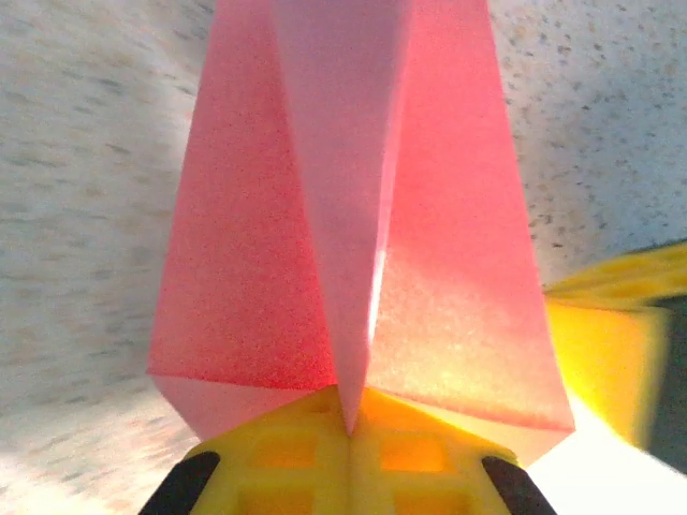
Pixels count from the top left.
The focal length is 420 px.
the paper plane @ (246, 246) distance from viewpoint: 10 cm
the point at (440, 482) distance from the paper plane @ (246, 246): 7 cm
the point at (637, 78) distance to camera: 15 cm
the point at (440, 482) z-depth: 6 cm
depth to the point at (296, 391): 10 cm
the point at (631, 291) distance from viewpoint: 10 cm
